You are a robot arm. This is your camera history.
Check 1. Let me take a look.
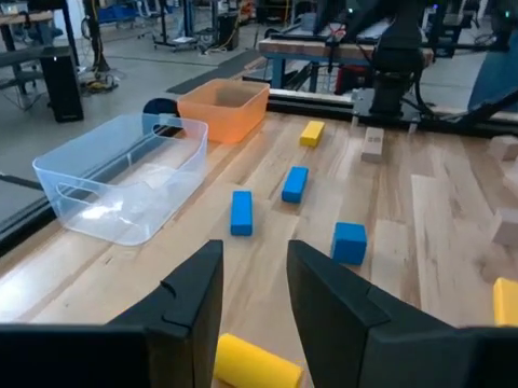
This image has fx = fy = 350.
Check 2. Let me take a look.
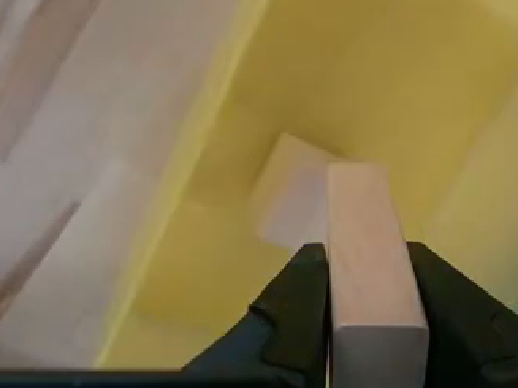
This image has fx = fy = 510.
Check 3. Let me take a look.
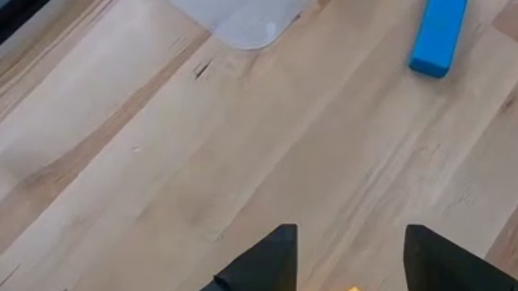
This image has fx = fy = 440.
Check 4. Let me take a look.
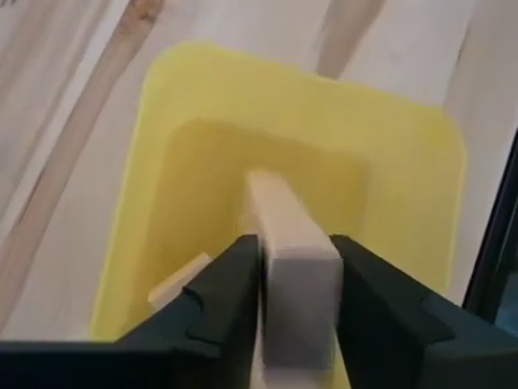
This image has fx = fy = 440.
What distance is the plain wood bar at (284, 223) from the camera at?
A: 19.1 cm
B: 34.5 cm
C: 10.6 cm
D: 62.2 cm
C
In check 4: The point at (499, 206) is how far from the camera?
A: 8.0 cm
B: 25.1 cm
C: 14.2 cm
B
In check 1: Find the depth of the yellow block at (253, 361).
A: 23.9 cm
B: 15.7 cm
A
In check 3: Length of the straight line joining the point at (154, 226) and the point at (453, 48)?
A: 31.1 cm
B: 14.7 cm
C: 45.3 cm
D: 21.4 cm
D
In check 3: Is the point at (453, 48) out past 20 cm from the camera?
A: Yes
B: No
A
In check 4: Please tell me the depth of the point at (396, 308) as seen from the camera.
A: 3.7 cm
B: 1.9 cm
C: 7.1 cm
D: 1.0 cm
C
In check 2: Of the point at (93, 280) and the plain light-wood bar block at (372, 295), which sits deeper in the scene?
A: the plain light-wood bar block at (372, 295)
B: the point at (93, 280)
B
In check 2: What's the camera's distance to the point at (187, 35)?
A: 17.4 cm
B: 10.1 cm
A
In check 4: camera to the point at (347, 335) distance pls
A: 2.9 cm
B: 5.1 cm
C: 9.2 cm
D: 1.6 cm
C
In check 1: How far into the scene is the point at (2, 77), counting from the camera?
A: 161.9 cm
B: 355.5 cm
B
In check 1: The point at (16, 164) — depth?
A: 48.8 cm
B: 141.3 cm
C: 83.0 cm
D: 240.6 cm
D
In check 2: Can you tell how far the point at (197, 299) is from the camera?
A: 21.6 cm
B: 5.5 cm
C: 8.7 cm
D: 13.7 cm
A
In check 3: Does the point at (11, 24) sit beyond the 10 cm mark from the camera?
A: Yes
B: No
A
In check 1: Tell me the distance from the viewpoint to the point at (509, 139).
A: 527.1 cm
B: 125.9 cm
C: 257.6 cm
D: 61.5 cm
D
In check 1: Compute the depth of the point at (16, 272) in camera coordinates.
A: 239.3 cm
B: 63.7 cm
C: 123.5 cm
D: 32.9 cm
D
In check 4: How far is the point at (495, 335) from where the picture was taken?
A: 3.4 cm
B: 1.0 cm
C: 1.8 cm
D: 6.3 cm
D
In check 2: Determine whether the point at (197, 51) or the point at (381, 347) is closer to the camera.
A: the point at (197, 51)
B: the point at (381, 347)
B
